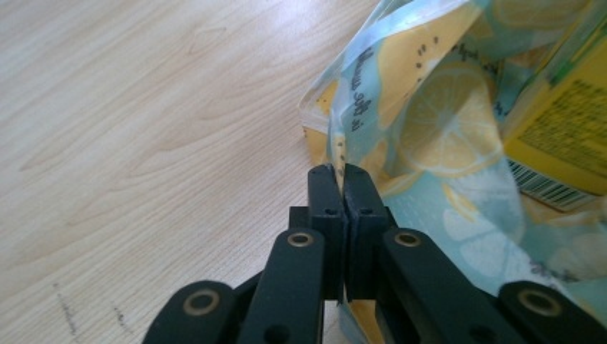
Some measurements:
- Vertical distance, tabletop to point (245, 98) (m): 0.00
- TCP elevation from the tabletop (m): 0.04
